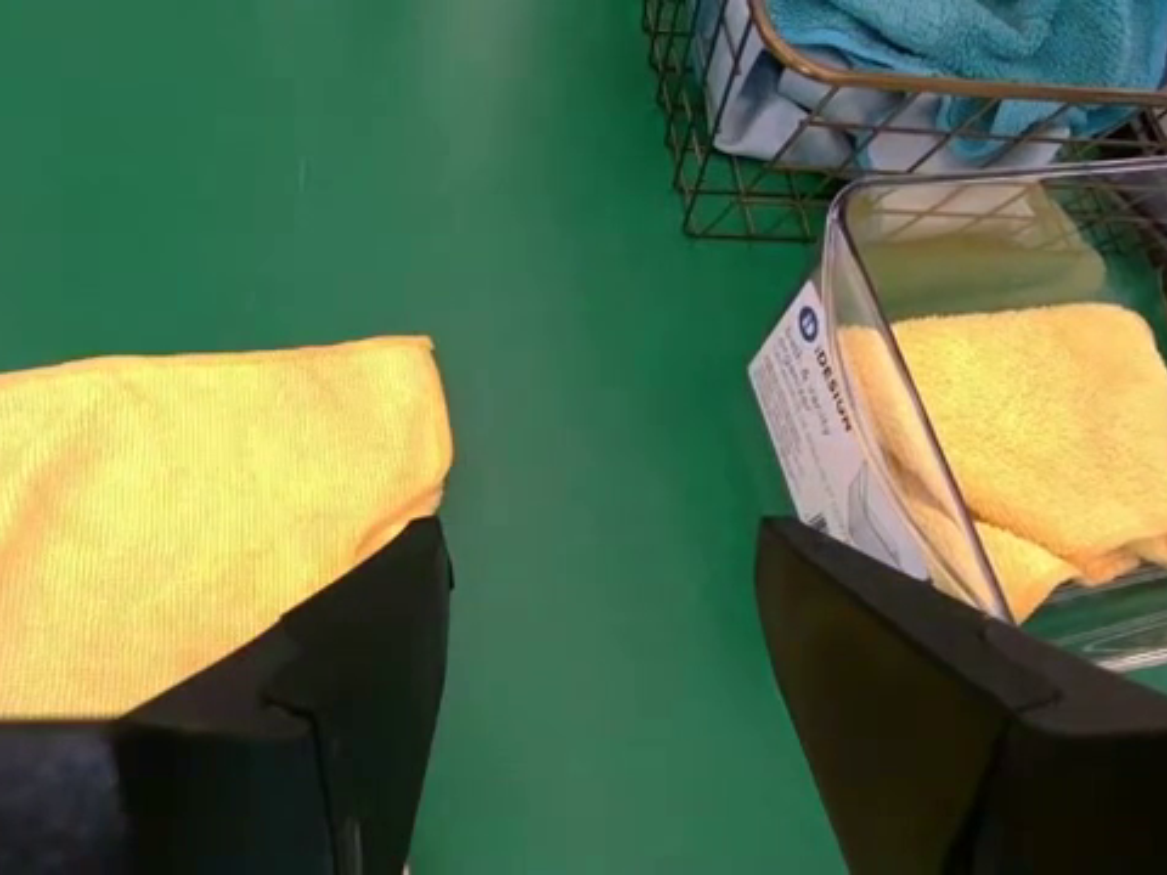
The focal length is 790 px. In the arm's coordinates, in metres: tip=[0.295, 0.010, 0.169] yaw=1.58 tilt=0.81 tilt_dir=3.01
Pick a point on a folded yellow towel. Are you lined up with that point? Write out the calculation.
Folded yellow towel: at (1039, 426)
Spot straight below the gripper: (483, 713)
Offset right in the image ≈ 0.202 m
Offset up in the image ≈ 0.099 m
Image right, in the arm's axes = (cos(yaw), sin(yaw)) = (cos(1.58), sin(1.58)) = (-0.009, 1.000)
Image up, in the arm's axes = (-sin(yaw), cos(yaw)) = (-1.000, -0.009)
Move = offset right × image right + offset up × image up = 0.202 × (-0.009, 1.000) + 0.099 × (-1.000, -0.009) = (-0.101, 0.201) m
Goal = tip + move = (0.295, 0.010) + (-0.101, 0.201) = (0.194, 0.211) m
Length of the move = √((-0.101)² + 0.201²) = 0.225 m
Lined up (within 0.02 m)? 0.225 ≥ 0.02, so no
